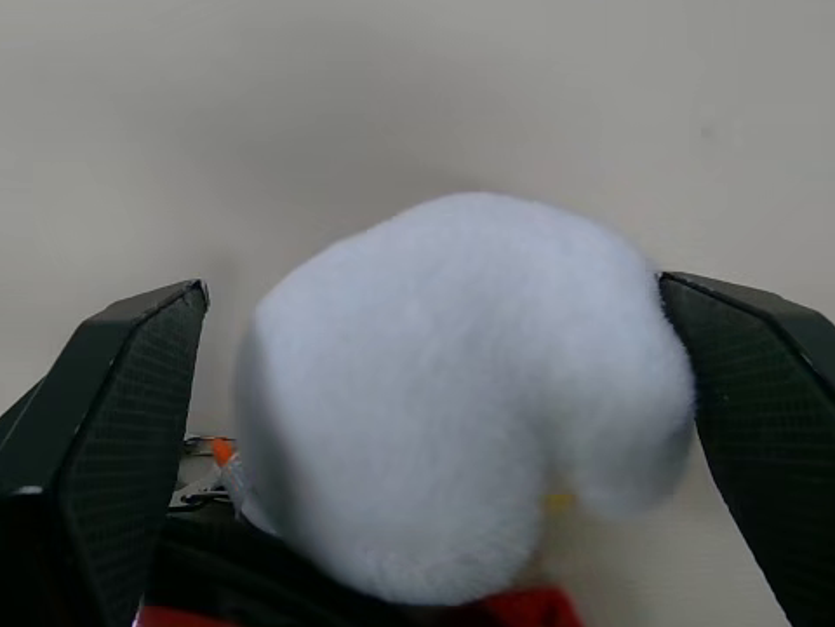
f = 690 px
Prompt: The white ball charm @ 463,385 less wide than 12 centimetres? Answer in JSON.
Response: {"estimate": true}

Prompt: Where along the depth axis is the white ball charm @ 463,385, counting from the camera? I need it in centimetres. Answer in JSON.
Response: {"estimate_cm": 8.7}

